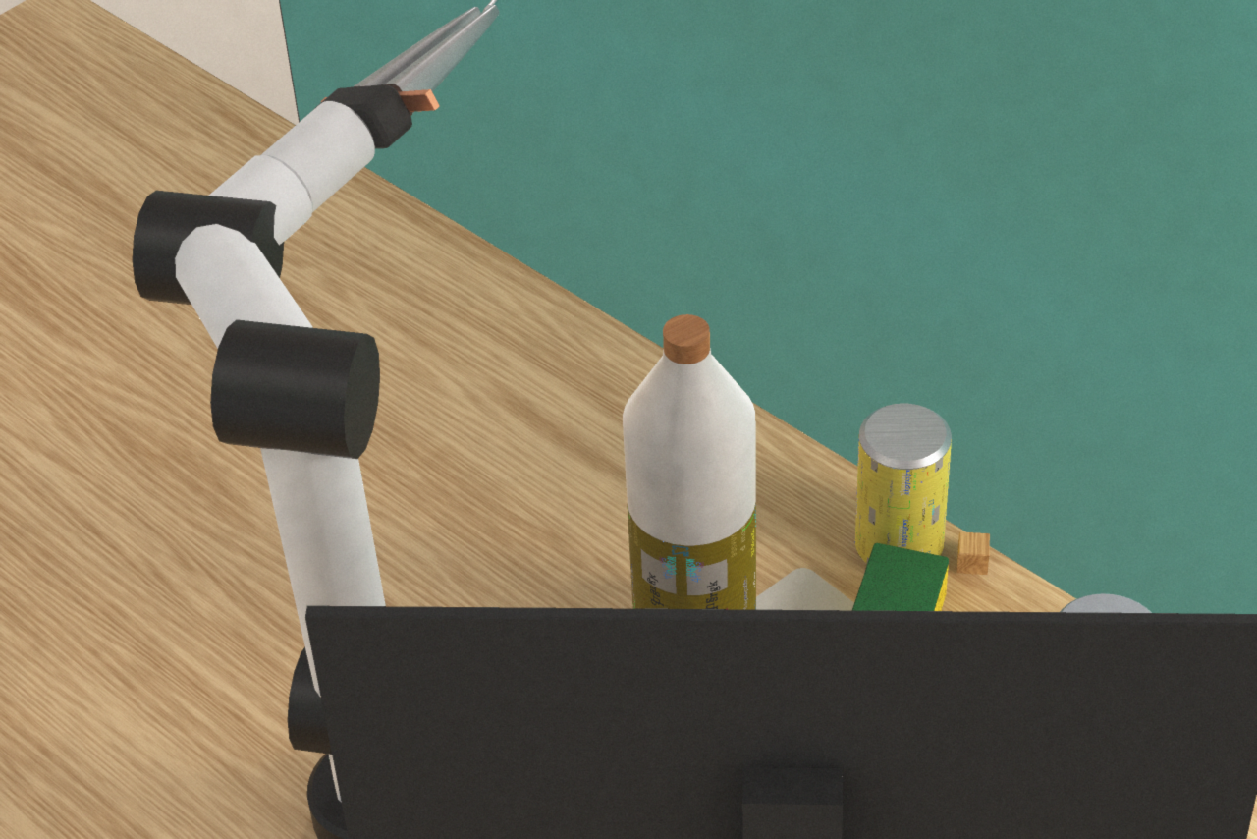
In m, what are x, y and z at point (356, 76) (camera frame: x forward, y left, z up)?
(2.702, 0.289, 0.365)

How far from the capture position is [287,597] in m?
1.890

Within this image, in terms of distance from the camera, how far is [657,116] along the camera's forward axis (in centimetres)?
236.0

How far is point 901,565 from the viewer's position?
72.27 inches

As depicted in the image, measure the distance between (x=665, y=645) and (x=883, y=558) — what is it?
1.714 ft

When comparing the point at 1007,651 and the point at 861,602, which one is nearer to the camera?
the point at 1007,651

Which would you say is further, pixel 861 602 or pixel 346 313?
pixel 346 313

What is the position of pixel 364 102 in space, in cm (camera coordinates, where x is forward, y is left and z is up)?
(169.3, 17.6, 21.1)

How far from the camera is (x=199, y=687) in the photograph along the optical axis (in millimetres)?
1833

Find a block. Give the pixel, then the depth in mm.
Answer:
(973, 553), 1865 mm

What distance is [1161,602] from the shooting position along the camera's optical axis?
223.2 centimetres

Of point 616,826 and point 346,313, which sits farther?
point 346,313

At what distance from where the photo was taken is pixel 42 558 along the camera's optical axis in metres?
1.928

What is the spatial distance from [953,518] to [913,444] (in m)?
0.588

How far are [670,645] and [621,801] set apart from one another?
14.1 cm

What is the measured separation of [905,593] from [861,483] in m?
0.086

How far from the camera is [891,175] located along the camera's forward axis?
85.40 inches

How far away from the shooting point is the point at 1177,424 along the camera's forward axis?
2087 mm
